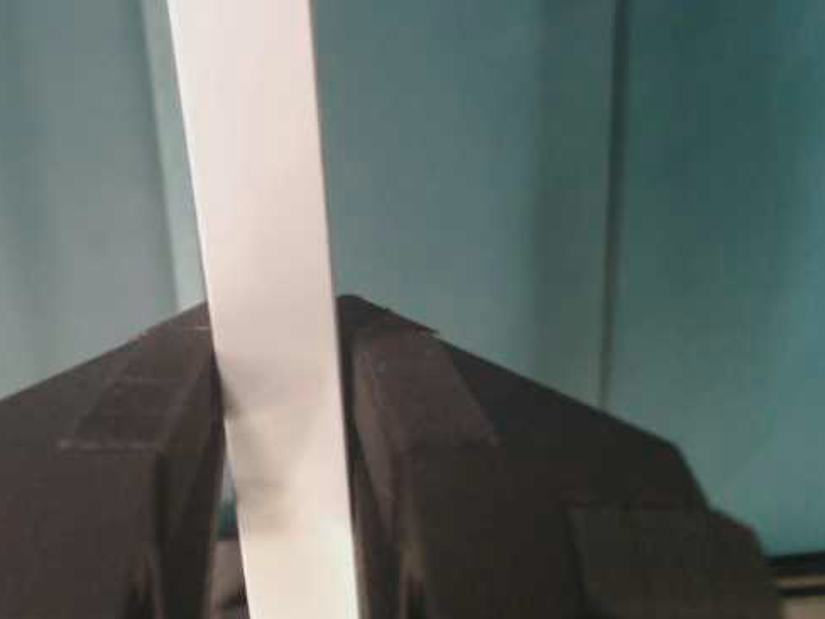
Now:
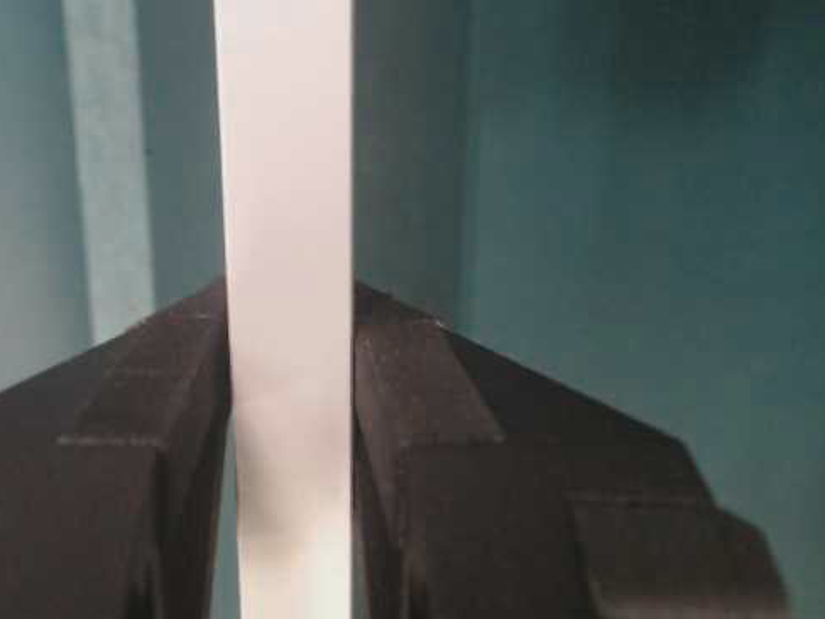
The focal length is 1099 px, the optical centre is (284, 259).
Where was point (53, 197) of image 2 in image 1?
[129, 10]
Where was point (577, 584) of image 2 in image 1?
on the gripper
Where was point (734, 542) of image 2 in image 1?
on the gripper
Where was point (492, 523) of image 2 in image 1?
on the gripper
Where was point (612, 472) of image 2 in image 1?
on the gripper
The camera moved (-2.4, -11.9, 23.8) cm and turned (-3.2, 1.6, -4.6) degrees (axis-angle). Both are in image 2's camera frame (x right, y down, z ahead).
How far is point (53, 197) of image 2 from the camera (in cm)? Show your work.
Match in image 1: (129, 10)
Lens distortion: small
Corrected for the turn = (129, 10) rotated by (3.2, -1.6, 4.6) degrees = (118, -70)
Shift in y = -70 − 197 = -267 px
Pixels from centre = -70 − 259 = -329 px
Depth = (focal length × move down − pixels from centre × move ahead) ÷ shift = (1099 × (-11.9) − (-329) × 23.8) ÷ (-267) = (-13078.1 − (-7830.2)) ÷ (-267) = -5247.9 ÷ (-267) = 19.7 cm
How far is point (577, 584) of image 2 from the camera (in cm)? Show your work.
Match in image 1: it moves with the camera, so can't triangulate
Estimated depth ≈ 7.2 cm
